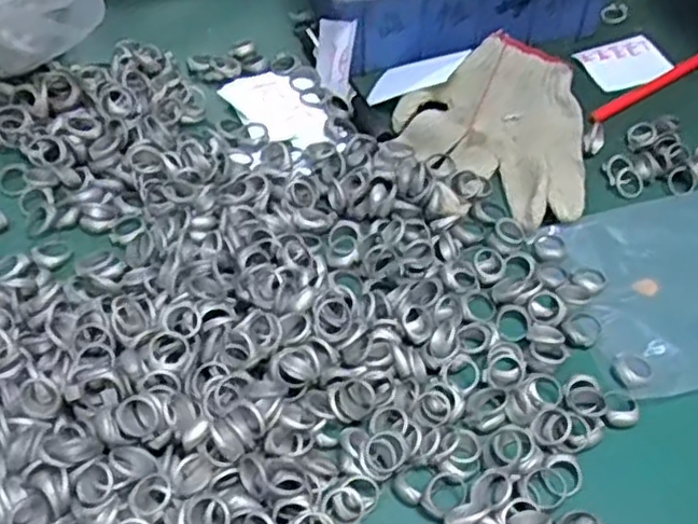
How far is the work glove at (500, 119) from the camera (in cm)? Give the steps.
Opposite edges: (402, 96), (583, 213)
Physical span ≈ 15.8 cm
Span in the image = √((583 − 402)² + (213 − 96)²) = 216 px
Focal length ≈ 760 px
Depth = focal length × physical span ÷ span in the image = 760 × 15.8 ÷ 216 = 55.6 cm
